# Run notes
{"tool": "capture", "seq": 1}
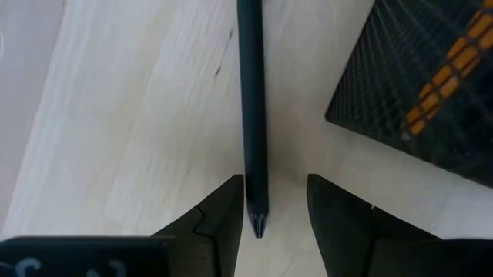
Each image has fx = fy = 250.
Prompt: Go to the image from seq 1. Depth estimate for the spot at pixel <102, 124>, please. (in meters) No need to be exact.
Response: 0.12 m.

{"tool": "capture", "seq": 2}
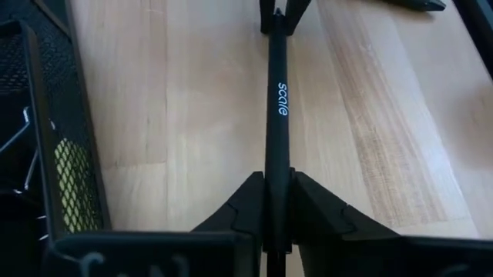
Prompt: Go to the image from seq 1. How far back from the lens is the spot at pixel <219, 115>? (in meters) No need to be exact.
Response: 0.11 m.

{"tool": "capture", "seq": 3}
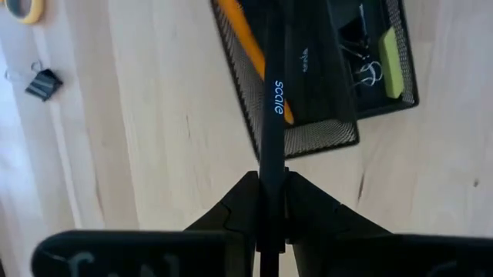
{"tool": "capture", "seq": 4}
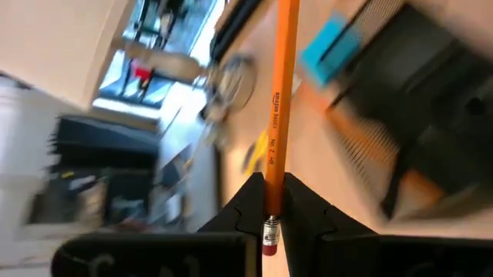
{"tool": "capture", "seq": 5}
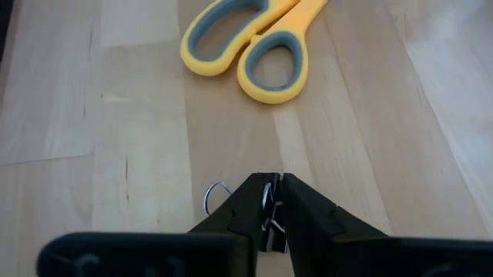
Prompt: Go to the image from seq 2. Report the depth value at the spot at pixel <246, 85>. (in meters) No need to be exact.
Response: 0.14 m.

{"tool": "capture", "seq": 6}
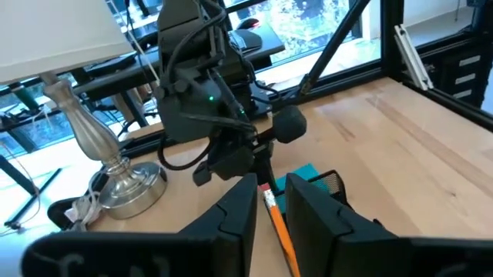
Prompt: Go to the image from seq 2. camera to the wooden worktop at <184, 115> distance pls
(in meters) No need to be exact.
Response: 0.13 m.

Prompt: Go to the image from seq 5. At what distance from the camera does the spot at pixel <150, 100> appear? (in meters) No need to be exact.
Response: 0.14 m.

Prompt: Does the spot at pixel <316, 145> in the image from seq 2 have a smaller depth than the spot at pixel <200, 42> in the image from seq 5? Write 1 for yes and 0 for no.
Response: 1

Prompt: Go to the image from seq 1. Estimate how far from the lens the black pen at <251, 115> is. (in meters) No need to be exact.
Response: 0.10 m.

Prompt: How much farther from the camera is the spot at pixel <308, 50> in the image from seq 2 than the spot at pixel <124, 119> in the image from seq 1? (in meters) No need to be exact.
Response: 0.03 m.

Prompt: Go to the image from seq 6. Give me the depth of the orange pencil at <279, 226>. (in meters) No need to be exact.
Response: 0.22 m.

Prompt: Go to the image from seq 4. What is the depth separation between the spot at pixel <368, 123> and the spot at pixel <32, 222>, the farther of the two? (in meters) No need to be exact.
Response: 2.60 m.

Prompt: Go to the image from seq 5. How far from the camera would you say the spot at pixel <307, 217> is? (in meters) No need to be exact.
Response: 0.07 m.

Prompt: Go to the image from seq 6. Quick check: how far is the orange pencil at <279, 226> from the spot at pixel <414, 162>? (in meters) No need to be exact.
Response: 0.27 m.

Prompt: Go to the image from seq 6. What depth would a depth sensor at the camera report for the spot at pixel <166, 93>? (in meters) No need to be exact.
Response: 0.27 m.

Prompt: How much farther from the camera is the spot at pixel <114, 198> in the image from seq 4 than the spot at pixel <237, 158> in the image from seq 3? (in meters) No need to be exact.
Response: 2.98 m.

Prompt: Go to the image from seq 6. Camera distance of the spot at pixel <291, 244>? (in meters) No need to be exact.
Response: 0.21 m.

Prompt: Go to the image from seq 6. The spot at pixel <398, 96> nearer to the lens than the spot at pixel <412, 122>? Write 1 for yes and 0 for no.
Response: 0

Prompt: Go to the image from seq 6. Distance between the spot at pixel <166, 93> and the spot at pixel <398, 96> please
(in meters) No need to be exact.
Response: 0.47 m.

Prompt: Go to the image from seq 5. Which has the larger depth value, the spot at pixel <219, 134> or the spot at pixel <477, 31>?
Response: The spot at pixel <477, 31>.

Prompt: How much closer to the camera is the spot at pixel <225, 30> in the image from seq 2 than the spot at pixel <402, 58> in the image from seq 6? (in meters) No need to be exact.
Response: 0.40 m.

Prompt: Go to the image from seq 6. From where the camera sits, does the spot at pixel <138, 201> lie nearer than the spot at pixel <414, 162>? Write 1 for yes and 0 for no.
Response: 0

